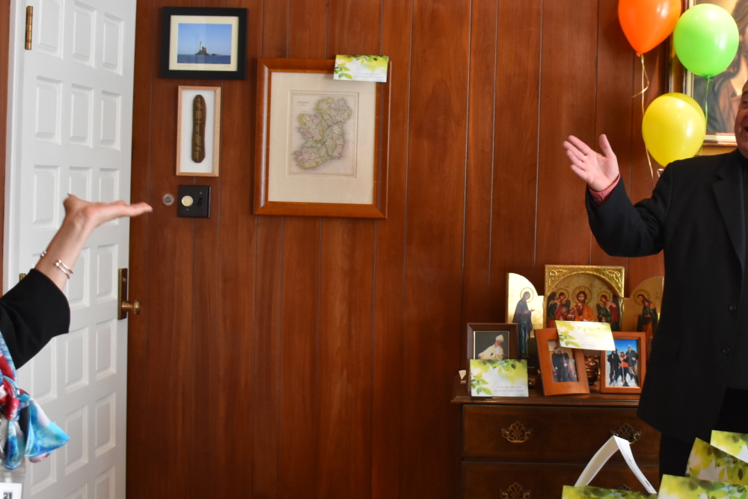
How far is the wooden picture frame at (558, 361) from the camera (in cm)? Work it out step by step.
Edge pixels: (553, 327), (562, 394)
Real span ≈ 23.6 cm
Span in the image = √((562 − 553)² + (394 − 327)²) = 68 px
Focal length ≈ 960 px
Distance from the camera = focal length × real span ÷ span in the image = 960 × 23.6 ÷ 68 = 333.2 cm
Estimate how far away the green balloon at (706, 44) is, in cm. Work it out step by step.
Edge pixels: (706, 3), (706, 77)
Real span ≈ 26.8 cm
Span in the image = 77 − 3 = 74 px
Distance from the camera = focal length × real span ÷ span in the image = 960 × 26.8 ÷ 74 = 347.7 cm
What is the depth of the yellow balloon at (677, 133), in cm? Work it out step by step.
Edge pixels: (664, 93), (664, 166)
Real span ≈ 25.8 cm
Span in the image = 166 − 93 = 73 px
Distance from the camera = focal length × real span ÷ span in the image = 960 × 25.8 ÷ 73 = 339.3 cm
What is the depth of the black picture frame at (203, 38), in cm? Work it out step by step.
Edge pixels: (160, 43), (246, 43)
Real span ≈ 33.3 cm
Span in the image = 246 − 160 = 86 px
Distance from the camera = focal length × real span ÷ span in the image = 960 × 33.3 ÷ 86 = 371.7 cm
